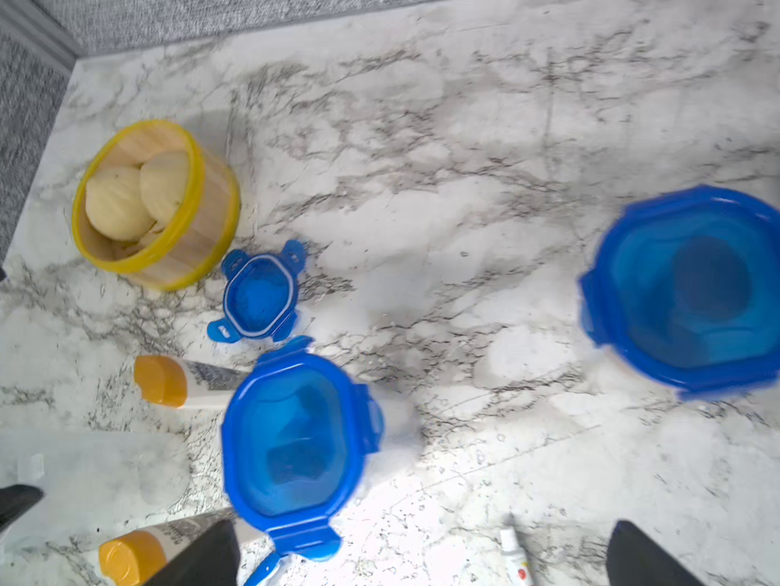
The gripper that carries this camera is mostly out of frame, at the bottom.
Question: does the gripper need to shift right to line up with the yellow bamboo steamer
Reply YES or NO.
Answer: NO.

Question: Robot, how far forward along the gripper's axis is the yellow bamboo steamer from your fingertips? Measure in inches.
Answer: Around 13.1 in to go.

Question: How much left-right adjustment before the fingers are lined up with the loose blue four-tab clip lid? Measure in inches.
Answer: Around 7.1 in left.

Question: What's the forward offset of the loose blue four-tab clip lid from the fingertips along the tool axis? Measure in inches.
Answer: 12.3 in more.

